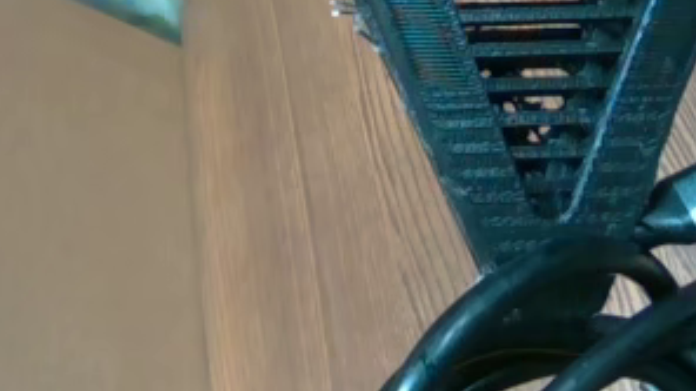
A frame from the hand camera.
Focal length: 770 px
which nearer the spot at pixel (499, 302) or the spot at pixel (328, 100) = the spot at pixel (499, 302)
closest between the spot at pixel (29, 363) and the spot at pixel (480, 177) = the spot at pixel (480, 177)
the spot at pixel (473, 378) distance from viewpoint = 11.1 cm
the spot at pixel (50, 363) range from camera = 63.2 cm
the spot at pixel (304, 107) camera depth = 70.4 cm
